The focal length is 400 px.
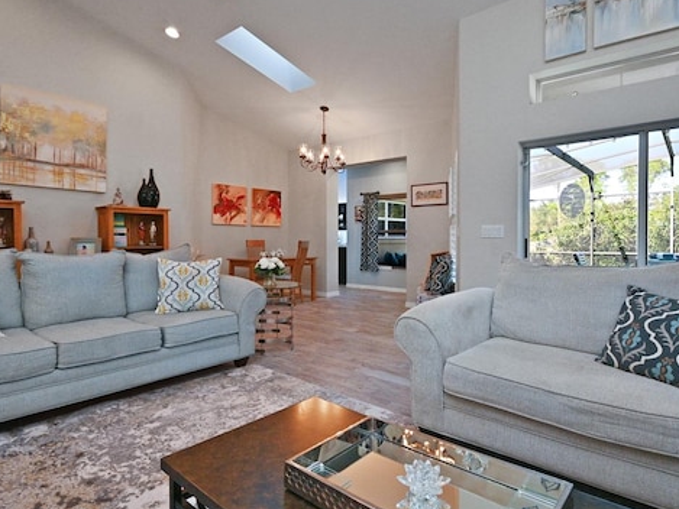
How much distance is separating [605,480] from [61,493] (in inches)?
86.1

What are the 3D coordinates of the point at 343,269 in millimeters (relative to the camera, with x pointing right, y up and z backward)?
(111, -354, -9502)

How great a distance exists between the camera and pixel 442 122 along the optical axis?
6150 millimetres

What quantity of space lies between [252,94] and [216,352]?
4.29m

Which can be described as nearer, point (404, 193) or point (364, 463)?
point (364, 463)

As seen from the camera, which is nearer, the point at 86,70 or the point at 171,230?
the point at 86,70

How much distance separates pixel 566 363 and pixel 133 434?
225 centimetres

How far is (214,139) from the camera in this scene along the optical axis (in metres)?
6.76

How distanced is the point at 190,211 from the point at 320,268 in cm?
266

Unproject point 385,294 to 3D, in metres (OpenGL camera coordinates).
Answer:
(0.94, -0.80, -8.06)

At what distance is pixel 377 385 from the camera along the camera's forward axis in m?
2.94

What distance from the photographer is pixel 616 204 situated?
10.9 ft

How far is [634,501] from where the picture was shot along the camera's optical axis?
4.86 feet

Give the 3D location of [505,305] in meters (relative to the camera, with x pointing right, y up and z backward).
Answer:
(0.97, -0.30, -2.32)

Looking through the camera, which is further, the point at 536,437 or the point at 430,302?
the point at 430,302

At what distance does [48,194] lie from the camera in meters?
4.50

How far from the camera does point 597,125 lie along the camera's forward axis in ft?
10.4

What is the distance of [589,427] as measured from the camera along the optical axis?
1.50 meters

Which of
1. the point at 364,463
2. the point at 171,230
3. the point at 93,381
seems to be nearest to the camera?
the point at 364,463

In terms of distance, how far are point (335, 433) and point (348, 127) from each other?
20.2ft

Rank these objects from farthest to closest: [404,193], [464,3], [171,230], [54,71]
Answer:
[404,193], [171,230], [54,71], [464,3]

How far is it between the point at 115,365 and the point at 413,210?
493 centimetres

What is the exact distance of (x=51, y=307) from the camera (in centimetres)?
282
